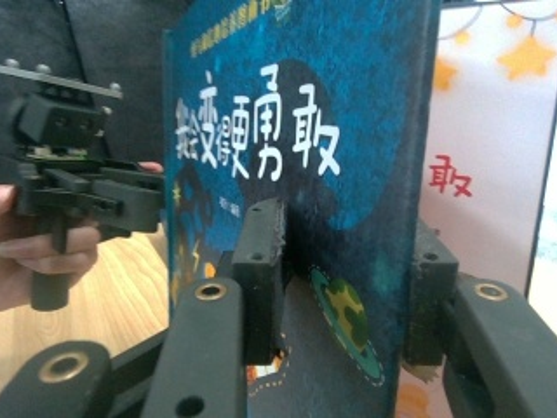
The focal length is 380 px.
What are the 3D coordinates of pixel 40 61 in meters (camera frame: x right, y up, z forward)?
(-0.655, 0.407, 1.068)

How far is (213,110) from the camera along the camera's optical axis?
180 millimetres

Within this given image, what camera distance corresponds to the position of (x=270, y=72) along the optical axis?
0.11 metres

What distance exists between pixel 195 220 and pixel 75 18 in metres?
1.16

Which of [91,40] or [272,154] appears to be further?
[91,40]

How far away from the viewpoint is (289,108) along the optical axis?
9.9 cm

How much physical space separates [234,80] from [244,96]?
0.057 feet

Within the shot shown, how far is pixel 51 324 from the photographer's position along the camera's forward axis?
434 millimetres

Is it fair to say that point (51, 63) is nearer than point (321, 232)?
No

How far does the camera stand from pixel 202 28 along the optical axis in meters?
0.19

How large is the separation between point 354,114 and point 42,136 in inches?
9.14

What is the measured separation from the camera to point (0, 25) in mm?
1004

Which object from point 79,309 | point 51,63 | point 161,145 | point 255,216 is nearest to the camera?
point 255,216

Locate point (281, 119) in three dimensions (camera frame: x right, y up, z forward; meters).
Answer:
(0.001, 0.025, 0.106)

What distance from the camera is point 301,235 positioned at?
0.318 feet

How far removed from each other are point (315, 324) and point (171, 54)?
0.20 metres

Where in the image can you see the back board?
[491,128]

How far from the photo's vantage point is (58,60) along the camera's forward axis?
3.575ft
